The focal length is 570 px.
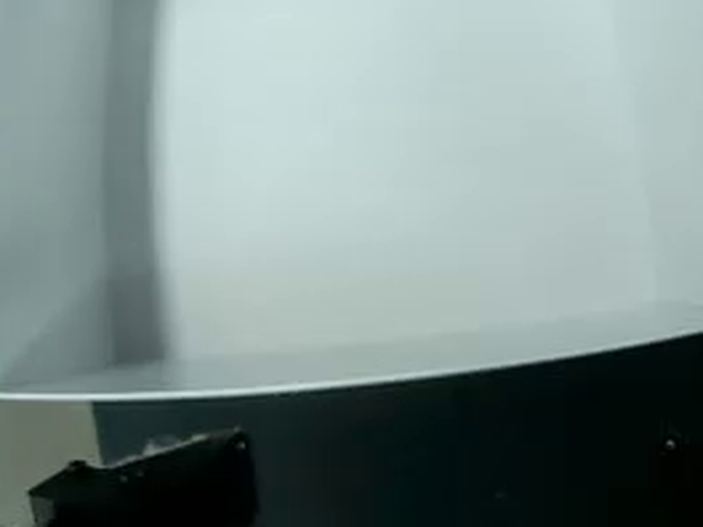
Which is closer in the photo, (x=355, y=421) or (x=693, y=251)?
(x=693, y=251)

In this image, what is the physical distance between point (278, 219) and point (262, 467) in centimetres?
16.4

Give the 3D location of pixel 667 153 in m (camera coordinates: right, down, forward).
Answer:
(0.176, -0.063, 0.277)

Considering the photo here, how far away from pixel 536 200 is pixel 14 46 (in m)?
0.345

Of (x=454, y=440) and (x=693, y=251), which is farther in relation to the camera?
(x=454, y=440)

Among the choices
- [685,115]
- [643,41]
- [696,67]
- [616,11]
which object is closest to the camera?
[696,67]

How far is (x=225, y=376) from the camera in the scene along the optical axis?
274mm

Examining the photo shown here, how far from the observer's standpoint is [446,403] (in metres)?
0.339

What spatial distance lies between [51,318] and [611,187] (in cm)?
36.4

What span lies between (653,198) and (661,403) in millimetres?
134

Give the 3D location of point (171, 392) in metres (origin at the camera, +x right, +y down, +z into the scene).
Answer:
(-0.082, 0.057, 0.241)

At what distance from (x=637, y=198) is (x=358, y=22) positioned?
218mm

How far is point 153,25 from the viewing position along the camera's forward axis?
0.383 m

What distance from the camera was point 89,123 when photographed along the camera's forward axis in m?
0.368

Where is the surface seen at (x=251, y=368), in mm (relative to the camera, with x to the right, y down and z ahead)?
(-53, 55, 290)

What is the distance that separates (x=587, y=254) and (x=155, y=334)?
29.0 centimetres

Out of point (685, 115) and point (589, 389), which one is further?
point (589, 389)

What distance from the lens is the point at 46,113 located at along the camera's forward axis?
0.321 metres

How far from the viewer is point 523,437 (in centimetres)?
33.0

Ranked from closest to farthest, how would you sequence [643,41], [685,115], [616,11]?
1. [685,115]
2. [643,41]
3. [616,11]

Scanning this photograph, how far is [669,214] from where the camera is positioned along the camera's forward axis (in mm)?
284

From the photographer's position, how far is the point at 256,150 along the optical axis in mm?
363

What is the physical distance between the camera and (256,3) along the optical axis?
0.368 meters
